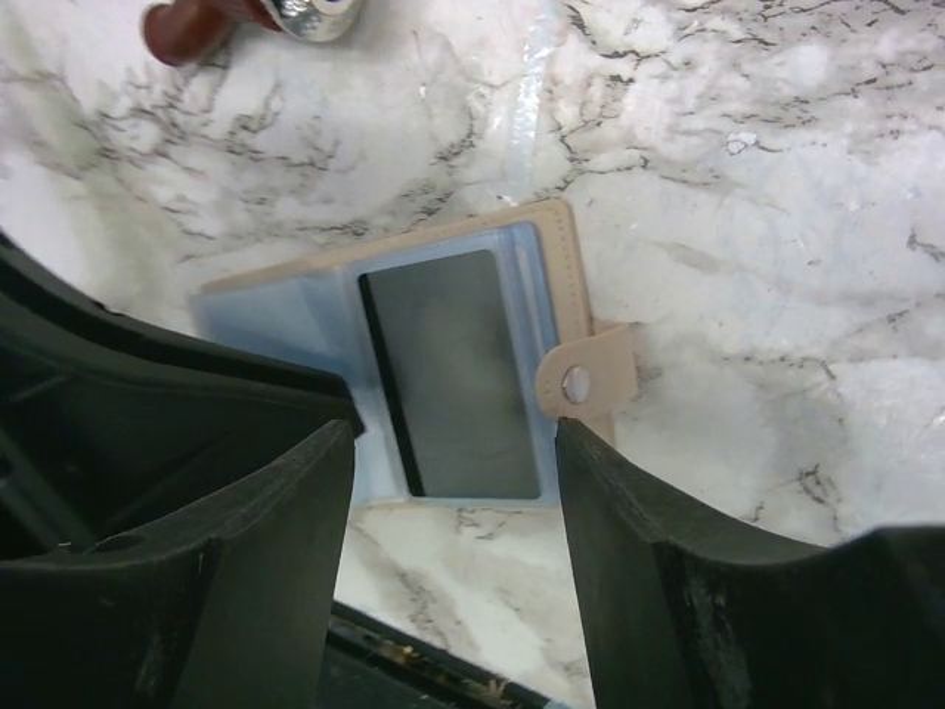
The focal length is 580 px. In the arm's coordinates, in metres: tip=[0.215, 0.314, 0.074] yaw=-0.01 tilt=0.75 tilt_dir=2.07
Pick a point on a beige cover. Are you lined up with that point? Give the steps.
Beige cover: pixel (601, 350)
Where the gripper would land, going straight down: (520, 384)
Error right in the image ≈ 0.029 m
Error up in the image ≈ 0.016 m
Image right, in the arm's axes = (cos(yaw), sin(yaw)) = (cos(-0.01), sin(-0.01)) = (1.000, -0.010)
Image up, in the arm's axes = (-sin(yaw), cos(yaw)) = (0.010, 1.000)
Move = error right × image right + error up × image up = 0.029 × (1.000, -0.010) + 0.016 × (0.010, 1.000) = (0.029, 0.016) m
Goal = tip + move = (0.215, 0.314) + (0.029, 0.016) = (0.244, 0.330) m
Distance to move = √(0.029² + 0.016²) = 0.033 m
Lined up (within 0.02 m)? 0.033 ≥ 0.02, so no
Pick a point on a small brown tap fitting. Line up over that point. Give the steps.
Small brown tap fitting: pixel (182, 30)
Where the gripper would land, going straight down: (520, 384)
Error right in the image ≈ -0.115 m
Error up in the image ≈ 0.119 m
Image right, in the arm's axes = (cos(yaw), sin(yaw)) = (cos(-0.01), sin(-0.01)) = (1.000, -0.010)
Image up, in the arm's axes = (-sin(yaw), cos(yaw)) = (0.010, 1.000)
Move = error right × image right + error up × image up = -0.115 × (1.000, -0.010) + 0.119 × (0.010, 1.000) = (-0.114, 0.120) m
Goal = tip + move = (0.215, 0.314) + (-0.114, 0.120) = (0.101, 0.434) m
Distance to move = √((-0.114)² + 0.120²) = 0.166 m
Already lined up (within 0.02 m)? 0.166 ≥ 0.02, so no
